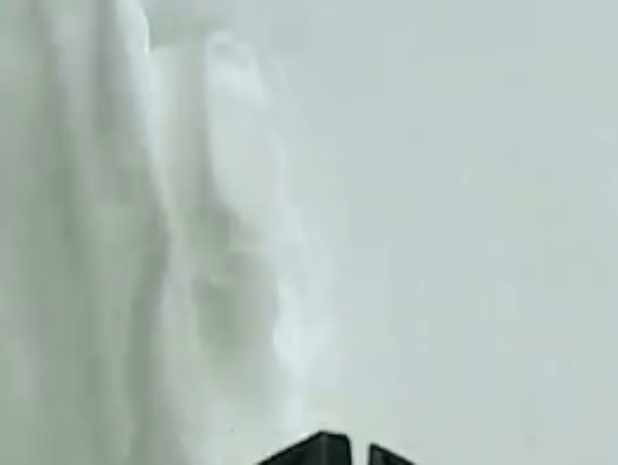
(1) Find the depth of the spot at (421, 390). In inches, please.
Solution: 8.1
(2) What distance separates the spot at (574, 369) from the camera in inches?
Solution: 8.1
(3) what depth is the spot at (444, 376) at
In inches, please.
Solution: 8.1
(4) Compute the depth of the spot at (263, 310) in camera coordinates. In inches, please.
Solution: 8.3
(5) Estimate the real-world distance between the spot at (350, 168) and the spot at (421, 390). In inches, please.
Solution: 1.8
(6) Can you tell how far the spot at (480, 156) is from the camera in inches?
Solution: 8.4
